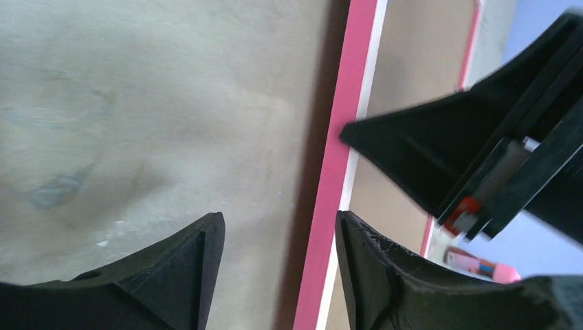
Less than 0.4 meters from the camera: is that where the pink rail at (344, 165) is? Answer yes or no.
Yes.

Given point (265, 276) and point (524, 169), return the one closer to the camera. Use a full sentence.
From the camera's viewpoint, the closer of point (265, 276) and point (524, 169) is point (524, 169).

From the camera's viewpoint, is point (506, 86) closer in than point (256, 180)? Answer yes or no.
Yes.

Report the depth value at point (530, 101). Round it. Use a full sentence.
Point (530, 101) lies at roughly 0.12 meters from the camera.

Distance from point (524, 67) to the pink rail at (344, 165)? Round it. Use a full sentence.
Going straight from the pink rail at (344, 165) to point (524, 67) covers 0.11 meters.

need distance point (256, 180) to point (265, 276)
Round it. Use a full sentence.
Point (256, 180) and point (265, 276) sit about 0.08 meters from each other.

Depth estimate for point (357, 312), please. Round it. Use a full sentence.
The camera's distance to point (357, 312) comes out to 0.11 meters.

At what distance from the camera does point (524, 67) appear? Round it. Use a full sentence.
Seen from the camera, point (524, 67) lies at a depth of 0.12 meters.

